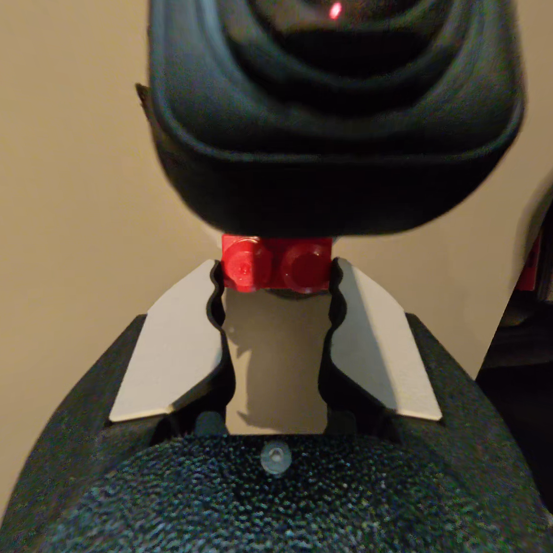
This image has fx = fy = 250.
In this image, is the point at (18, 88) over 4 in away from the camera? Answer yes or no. yes
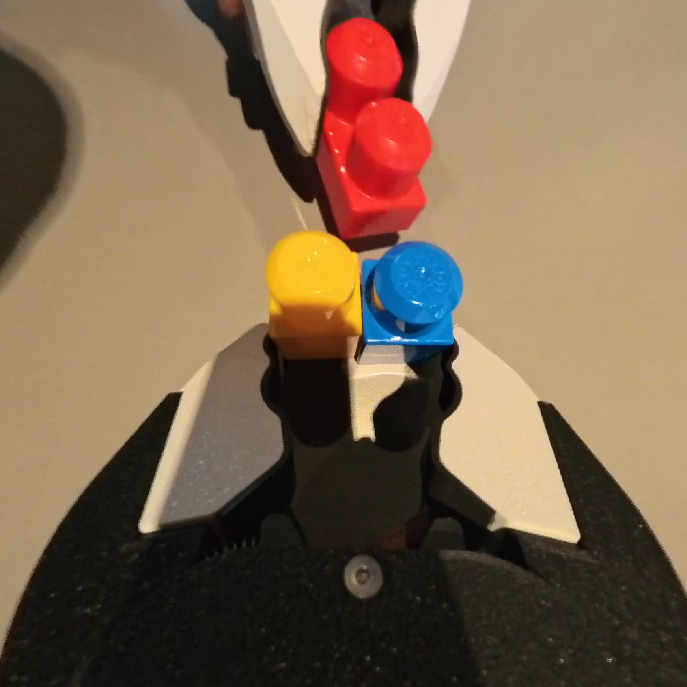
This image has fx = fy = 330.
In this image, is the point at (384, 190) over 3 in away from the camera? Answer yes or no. yes
